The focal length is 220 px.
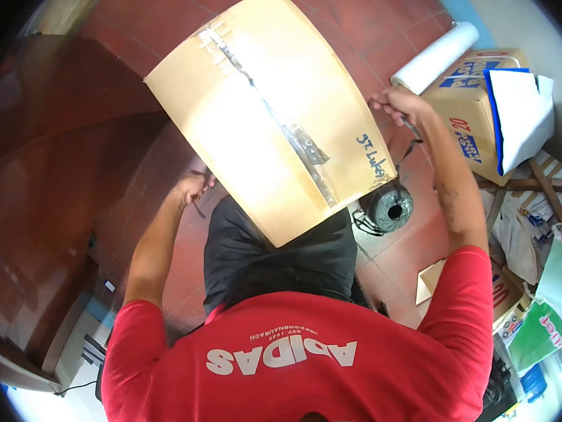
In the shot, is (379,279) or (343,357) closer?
(343,357)

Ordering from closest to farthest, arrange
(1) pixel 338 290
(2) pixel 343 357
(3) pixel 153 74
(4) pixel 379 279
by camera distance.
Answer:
(2) pixel 343 357 < (3) pixel 153 74 < (1) pixel 338 290 < (4) pixel 379 279

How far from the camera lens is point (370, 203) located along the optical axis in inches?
23.72

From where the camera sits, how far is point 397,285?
896 millimetres

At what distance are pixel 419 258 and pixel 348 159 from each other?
2.466ft

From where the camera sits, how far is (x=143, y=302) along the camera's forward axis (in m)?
0.25

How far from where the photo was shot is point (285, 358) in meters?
0.20

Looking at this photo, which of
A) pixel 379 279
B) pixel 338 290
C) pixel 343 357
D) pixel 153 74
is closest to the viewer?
pixel 343 357

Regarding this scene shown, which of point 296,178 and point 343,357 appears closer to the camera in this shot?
point 343,357

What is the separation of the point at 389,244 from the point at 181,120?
0.80 meters

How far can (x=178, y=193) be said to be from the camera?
44.6cm

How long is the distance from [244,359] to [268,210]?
269 millimetres

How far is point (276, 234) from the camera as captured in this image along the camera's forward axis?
43.2cm

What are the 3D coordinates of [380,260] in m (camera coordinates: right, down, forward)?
(0.408, 0.202, 0.803)

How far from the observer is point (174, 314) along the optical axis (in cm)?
95.9

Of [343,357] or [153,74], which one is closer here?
[343,357]

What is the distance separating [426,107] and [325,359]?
16.08 inches

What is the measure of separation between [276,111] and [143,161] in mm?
532

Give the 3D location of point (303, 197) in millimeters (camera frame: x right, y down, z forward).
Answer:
(42, -25, 398)

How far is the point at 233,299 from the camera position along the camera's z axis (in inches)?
16.24

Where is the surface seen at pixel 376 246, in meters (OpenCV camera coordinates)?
(0.369, 0.135, 0.764)

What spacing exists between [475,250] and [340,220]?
0.36 meters

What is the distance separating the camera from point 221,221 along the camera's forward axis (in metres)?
0.55
